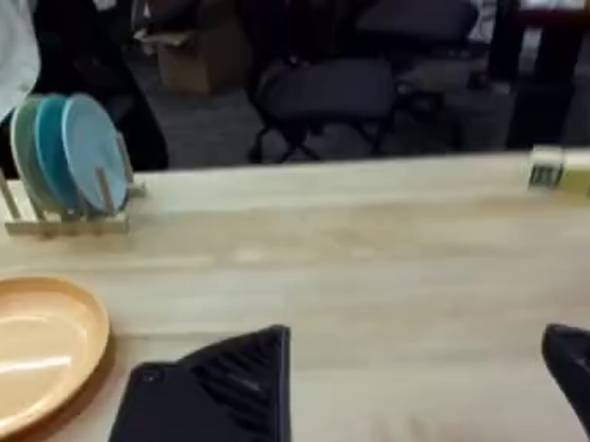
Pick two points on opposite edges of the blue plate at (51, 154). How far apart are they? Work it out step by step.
Physical size ≈ 10.6 cm
Edge pixels: (47, 96), (60, 204)
Apparent size = √((60 - 47)² + (204 - 96)²) = 109 px
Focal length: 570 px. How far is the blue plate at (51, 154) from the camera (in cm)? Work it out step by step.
Distance from the camera = focal length · physical size / apparent size = 570 · 10.6 / 109 = 55.4 cm
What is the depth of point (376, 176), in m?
0.613
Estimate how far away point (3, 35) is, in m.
1.104
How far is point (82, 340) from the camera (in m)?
0.456
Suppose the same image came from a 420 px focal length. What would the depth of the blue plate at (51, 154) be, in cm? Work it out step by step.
Distance from the camera = focal length · physical size / apparent size = 420 · 10.6 / 109 = 40.8 cm
